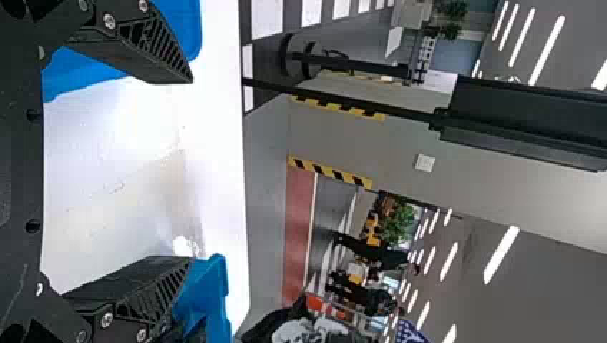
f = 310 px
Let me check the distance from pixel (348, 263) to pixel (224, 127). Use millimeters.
The distance is about 7750 mm.
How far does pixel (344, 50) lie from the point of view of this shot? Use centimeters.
368.3 cm from the camera.
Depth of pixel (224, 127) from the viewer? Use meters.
About 0.544 m from the camera.
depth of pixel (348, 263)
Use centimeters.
779.3 cm or so.
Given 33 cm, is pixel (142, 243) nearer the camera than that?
no
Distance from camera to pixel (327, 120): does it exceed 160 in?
no
